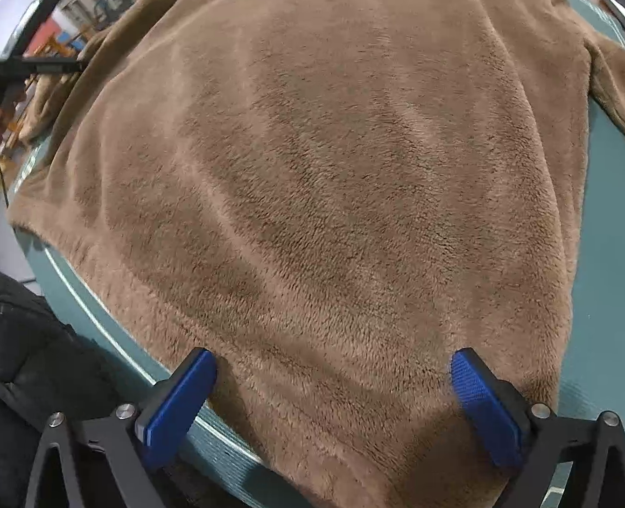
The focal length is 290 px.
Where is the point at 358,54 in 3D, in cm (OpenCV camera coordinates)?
(2.4, -11.7, 13.7)

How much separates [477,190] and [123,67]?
0.36 m

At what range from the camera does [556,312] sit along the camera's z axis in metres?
0.09

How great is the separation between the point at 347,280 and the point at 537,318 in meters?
0.09

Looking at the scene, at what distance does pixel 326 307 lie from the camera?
0.415 ft

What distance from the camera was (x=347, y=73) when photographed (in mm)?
138

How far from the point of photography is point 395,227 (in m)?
0.12

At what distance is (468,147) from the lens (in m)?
0.12

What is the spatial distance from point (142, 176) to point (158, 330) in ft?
0.34

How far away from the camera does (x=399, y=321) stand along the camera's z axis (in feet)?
0.39

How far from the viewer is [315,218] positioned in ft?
0.43

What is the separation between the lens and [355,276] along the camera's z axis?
12.5 centimetres

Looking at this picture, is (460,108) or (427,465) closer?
(427,465)

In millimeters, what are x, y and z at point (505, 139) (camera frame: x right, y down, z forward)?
(95, -59, 113)

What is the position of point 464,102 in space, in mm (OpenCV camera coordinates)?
(78, -81, 121)

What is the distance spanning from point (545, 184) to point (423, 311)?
0.09 m

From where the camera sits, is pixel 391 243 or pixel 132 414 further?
pixel 391 243

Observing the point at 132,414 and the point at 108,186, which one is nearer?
the point at 132,414

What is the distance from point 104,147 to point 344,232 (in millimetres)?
221

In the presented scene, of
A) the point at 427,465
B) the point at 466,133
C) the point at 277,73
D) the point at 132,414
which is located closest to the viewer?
the point at 132,414

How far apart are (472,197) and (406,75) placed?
7.7 cm

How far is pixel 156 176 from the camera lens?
16.3 centimetres

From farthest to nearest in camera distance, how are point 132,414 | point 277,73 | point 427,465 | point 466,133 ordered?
point 277,73 → point 466,133 → point 427,465 → point 132,414
